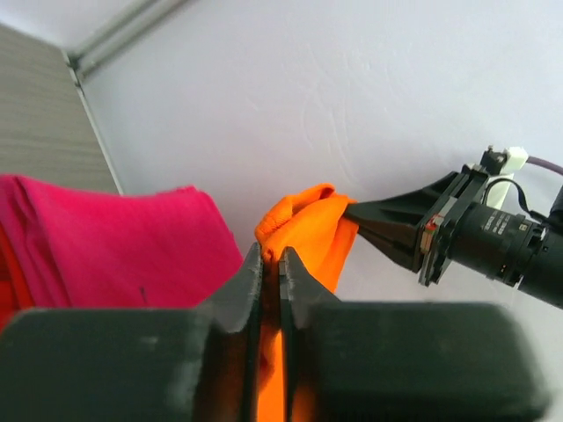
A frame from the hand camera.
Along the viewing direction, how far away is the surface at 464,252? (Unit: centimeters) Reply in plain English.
From the viewpoint of this photo, the surface at 464,252 is 29 cm away.

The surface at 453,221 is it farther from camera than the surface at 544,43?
No

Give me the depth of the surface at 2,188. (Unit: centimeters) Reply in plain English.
The depth of the surface at 2,188 is 20 cm.

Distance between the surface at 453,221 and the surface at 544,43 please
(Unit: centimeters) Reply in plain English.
The actual distance between the surface at 453,221 and the surface at 544,43 is close to 23 cm.

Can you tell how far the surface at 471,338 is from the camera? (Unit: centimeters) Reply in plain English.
The camera sees the surface at 471,338 at a depth of 3 cm.

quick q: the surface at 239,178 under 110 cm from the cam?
Yes

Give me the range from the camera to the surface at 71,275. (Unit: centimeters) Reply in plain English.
The surface at 71,275 is at a depth of 19 cm.

